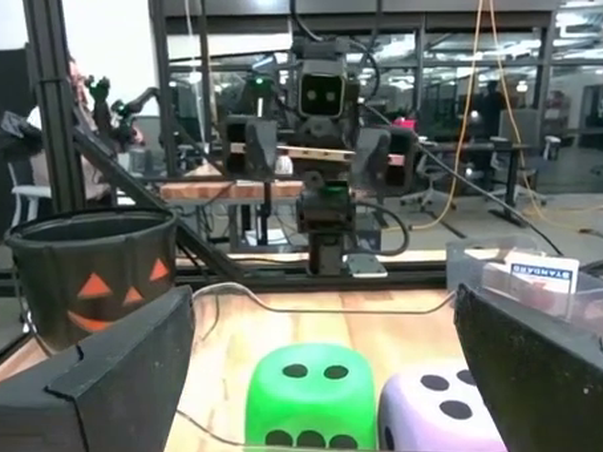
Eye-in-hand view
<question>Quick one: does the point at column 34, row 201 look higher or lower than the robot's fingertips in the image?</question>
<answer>In the image, the point at column 34, row 201 appears higher than the robot's fingertips.</answer>
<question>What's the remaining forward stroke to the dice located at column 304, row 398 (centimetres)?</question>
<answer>About 11.5cm along the axis.</answer>
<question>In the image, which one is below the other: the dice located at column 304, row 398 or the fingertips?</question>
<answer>In the image, the dice located at column 304, row 398 is below the fingertips.</answer>
